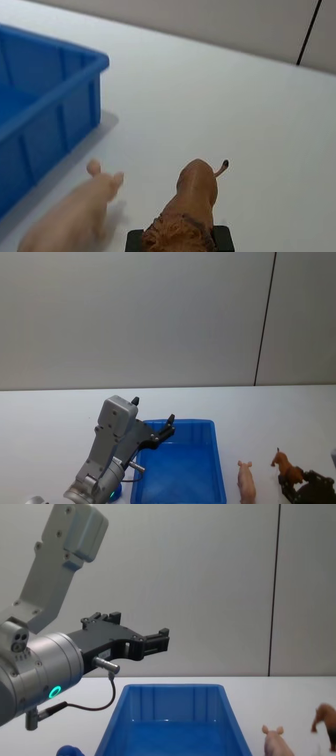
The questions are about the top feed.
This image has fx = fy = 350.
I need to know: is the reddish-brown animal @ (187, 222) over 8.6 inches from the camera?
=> no
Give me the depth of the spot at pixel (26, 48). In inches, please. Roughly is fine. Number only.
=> 14
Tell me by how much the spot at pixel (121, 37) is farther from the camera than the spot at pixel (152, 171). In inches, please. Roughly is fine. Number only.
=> 9
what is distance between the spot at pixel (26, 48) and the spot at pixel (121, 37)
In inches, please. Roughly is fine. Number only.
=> 8
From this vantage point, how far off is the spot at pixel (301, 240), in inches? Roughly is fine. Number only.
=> 10
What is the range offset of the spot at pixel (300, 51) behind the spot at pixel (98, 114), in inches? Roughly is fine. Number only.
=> 6
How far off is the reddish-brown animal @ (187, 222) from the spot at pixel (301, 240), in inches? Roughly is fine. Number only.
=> 6
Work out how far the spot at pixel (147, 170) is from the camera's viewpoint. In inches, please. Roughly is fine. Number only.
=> 12
